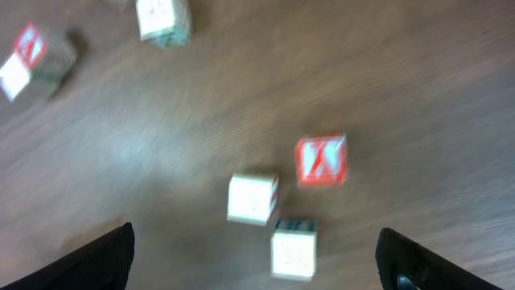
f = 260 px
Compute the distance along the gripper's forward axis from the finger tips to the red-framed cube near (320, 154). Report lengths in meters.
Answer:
0.083 meters from the fingertips.
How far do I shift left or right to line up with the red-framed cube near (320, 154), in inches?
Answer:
1.7 inches right, more or less.
